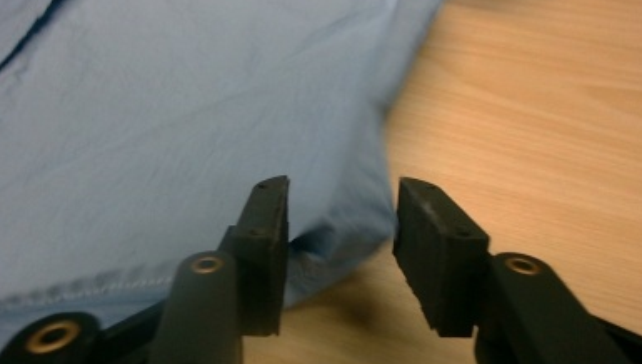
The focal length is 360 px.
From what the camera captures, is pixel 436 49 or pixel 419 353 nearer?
pixel 419 353

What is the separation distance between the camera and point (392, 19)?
183mm

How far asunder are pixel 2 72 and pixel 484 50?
23.4 centimetres

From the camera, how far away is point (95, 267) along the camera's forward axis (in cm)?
10.3

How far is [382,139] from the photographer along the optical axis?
15.3cm

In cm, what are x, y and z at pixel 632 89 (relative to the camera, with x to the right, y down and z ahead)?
(14.6, -4.3, 17.3)

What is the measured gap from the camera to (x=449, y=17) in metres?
0.194

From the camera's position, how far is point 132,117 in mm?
150

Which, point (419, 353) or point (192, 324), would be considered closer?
point (192, 324)

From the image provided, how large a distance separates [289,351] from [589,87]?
0.583 feet

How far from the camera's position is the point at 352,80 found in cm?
16.1

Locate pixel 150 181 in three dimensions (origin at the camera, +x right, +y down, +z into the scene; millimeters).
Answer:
(-60, 0, 127)

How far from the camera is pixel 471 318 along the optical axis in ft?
0.241

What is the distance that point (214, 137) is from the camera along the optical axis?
0.463ft

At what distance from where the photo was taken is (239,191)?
0.407 ft

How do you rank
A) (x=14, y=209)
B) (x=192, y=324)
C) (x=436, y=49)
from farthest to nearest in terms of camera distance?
(x=436, y=49) > (x=14, y=209) > (x=192, y=324)

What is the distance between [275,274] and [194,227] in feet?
0.170

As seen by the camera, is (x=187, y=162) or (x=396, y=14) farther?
(x=396, y=14)

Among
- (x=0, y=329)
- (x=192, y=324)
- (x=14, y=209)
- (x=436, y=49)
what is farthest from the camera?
(x=436, y=49)

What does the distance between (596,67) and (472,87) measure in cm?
6.5

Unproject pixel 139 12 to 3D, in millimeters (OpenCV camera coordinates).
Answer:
(-97, -91, 190)

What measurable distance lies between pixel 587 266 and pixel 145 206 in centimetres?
15.7

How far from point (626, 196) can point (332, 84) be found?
0.415 ft
